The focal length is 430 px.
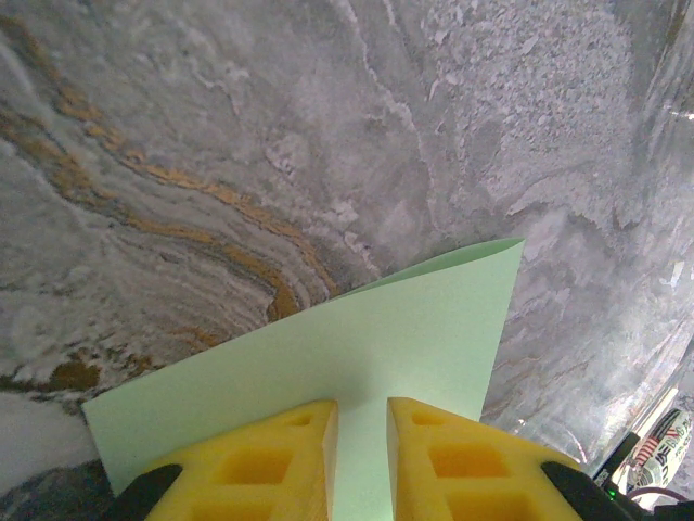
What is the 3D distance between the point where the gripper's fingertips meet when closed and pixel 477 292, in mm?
45

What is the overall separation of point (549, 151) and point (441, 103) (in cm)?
4.9

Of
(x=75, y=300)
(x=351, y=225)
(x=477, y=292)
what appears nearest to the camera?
(x=75, y=300)

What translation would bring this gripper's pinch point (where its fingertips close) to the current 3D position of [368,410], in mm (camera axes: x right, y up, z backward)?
(2, 0, -7)

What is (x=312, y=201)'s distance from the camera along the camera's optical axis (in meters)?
0.069

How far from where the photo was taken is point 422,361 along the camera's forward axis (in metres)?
0.107

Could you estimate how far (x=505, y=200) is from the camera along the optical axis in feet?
0.354

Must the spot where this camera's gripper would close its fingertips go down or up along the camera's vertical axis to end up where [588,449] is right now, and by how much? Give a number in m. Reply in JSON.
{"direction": "down", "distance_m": 0.108}

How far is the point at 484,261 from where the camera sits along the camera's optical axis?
108 millimetres

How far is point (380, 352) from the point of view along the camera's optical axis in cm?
9.4

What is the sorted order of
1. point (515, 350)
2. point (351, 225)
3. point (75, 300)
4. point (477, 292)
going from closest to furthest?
1. point (75, 300)
2. point (351, 225)
3. point (477, 292)
4. point (515, 350)

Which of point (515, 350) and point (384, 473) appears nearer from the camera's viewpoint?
point (384, 473)

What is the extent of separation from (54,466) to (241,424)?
0.028 meters

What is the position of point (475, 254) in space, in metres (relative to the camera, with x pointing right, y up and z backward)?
(0.031, 0.002, -0.106)

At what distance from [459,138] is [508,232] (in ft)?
0.126

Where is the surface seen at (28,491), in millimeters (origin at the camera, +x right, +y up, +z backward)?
(-43, -30, -56)

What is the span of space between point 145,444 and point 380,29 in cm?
7.3

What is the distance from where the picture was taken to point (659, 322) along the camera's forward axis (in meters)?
0.322

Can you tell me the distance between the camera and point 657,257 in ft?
0.787

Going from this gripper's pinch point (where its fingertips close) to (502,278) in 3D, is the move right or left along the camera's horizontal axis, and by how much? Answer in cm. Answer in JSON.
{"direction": "right", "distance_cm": 4.0}

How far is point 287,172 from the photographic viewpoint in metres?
0.064

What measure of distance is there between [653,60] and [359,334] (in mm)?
135

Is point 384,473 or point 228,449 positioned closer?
point 228,449

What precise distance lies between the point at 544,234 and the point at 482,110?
0.192 feet

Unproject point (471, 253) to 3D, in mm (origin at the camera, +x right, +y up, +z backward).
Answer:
(29, 2, -105)

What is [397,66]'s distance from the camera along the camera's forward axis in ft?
0.230

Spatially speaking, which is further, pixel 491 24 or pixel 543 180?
pixel 543 180
